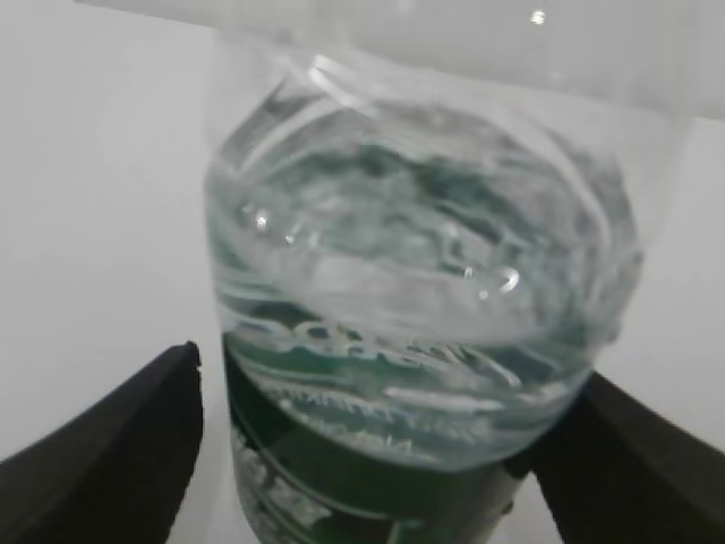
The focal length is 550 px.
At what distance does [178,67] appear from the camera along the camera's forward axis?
0.32m

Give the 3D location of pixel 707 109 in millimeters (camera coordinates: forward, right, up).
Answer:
(357, 218, 91)

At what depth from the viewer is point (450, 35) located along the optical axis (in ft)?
1.17

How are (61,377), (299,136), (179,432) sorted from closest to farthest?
(179,432) < (61,377) < (299,136)

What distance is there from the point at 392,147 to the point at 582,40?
0.16 m

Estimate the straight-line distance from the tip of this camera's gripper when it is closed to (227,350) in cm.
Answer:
6.6

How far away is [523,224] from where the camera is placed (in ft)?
0.80

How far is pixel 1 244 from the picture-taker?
204mm

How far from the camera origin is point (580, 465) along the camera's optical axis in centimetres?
9.6

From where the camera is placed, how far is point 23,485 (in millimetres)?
68

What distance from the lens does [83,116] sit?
27.5cm

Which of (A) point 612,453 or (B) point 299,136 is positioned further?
(B) point 299,136

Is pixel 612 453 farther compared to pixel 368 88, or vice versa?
pixel 368 88

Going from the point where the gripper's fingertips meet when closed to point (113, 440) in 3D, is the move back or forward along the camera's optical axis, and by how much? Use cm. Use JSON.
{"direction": "back", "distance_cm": 4.0}

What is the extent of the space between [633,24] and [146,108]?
0.934 ft

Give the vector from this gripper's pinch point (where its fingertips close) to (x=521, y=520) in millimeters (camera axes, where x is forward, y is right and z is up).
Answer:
(25, 42, -45)

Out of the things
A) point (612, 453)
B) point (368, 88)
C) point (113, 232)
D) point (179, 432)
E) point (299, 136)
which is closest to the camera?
point (612, 453)

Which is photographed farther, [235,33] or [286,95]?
[235,33]

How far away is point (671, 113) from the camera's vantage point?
0.34m

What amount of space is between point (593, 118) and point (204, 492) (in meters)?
0.29

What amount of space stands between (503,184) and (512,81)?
0.12m

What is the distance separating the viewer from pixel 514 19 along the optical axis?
346 mm

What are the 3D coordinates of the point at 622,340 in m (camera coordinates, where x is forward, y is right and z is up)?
(0.198, 0.091, -0.031)

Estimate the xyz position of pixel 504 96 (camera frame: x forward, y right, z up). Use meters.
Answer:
(0.343, 0.086, 0.095)

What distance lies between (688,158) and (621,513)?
271 mm

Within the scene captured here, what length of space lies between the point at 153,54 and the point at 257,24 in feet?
0.26

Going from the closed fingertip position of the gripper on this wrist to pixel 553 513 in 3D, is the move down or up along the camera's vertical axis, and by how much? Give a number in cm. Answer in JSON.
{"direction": "down", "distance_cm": 2.5}
